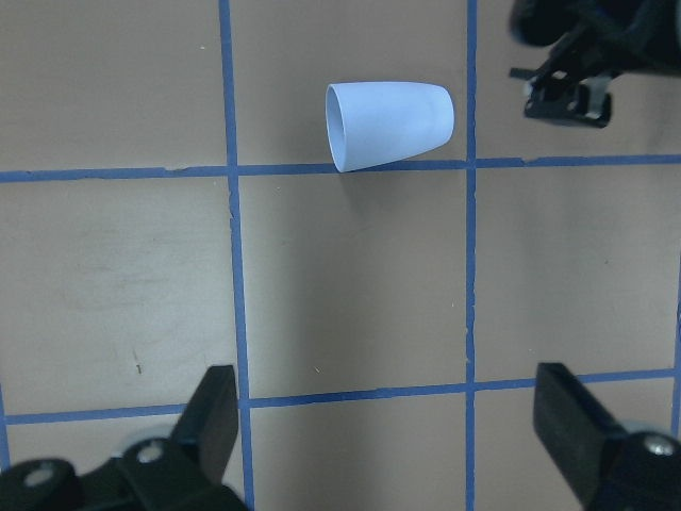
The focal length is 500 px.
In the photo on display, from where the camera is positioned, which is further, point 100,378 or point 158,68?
point 100,378

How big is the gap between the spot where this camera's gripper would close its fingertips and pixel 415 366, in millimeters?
382

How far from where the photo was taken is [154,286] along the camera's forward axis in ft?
1.61

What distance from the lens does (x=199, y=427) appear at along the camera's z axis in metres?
0.11

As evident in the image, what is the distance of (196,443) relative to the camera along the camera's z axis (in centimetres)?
11.0

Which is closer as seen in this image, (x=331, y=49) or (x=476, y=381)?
(x=331, y=49)

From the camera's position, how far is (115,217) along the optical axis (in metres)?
0.48

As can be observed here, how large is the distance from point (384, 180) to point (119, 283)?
0.917ft

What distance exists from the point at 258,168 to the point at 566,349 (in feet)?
1.25

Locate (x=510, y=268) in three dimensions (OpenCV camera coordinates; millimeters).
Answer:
(170, 16, 524)

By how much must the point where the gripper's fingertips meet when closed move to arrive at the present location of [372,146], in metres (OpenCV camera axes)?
(0.009, -0.132, 0.273)

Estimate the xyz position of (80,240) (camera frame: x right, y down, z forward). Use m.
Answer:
(-0.258, -0.013, 0.477)

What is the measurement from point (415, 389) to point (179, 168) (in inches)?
12.97

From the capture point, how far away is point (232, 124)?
1.568 ft

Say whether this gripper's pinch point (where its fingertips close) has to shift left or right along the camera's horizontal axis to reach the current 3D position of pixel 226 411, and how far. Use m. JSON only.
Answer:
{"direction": "left", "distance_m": 0.044}

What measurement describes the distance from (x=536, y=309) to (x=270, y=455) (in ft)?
1.06

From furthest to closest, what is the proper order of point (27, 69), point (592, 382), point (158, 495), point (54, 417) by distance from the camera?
1. point (592, 382)
2. point (54, 417)
3. point (27, 69)
4. point (158, 495)

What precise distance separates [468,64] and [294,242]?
247 millimetres

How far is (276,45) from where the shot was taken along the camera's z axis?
0.47 meters

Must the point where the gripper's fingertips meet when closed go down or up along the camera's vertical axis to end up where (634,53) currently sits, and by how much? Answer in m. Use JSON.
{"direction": "up", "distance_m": 0.155}

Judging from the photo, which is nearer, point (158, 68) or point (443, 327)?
point (158, 68)

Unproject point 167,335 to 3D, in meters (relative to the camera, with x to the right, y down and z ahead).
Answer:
(-0.181, 0.082, 0.497)

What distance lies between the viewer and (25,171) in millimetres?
464

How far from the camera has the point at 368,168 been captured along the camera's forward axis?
497 millimetres

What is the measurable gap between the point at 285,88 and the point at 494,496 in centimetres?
49.2

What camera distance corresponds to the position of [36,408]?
1.616 feet

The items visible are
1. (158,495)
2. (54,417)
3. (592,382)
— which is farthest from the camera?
(592,382)
